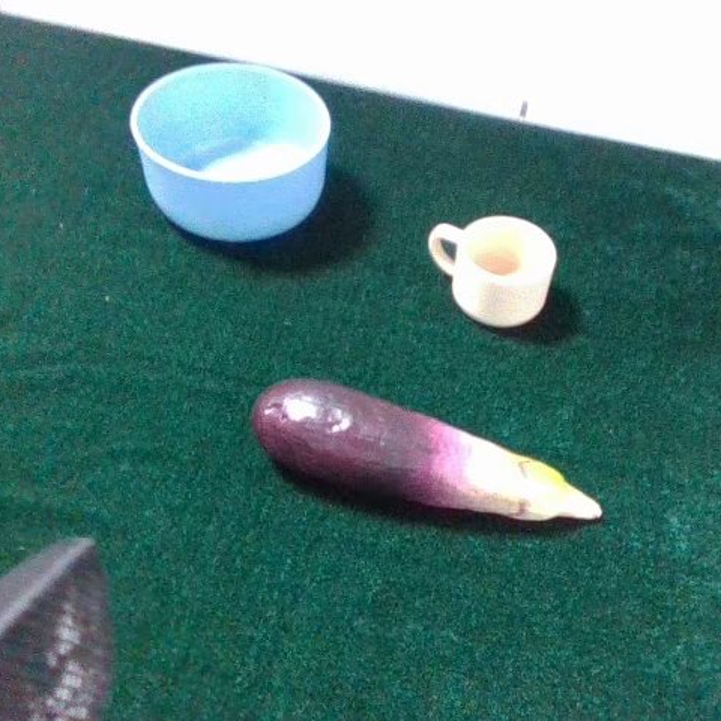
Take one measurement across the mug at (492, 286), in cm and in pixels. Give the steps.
Real size: about 6.3 cm
Endpoints: (492, 217), (492, 325)
Size in pixels = 325 - 217 = 108 px
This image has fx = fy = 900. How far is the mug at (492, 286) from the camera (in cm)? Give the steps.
Distance = focal length * real size / size in pixels = 900 * 6.3 / 108 = 52.5 cm
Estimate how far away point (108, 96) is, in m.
0.65
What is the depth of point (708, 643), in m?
0.41
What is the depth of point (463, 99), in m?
0.69
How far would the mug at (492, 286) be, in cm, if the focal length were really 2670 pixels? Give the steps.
Distance = focal length * real size / size in pixels = 2670 * 6.3 / 108 = 155.8 cm
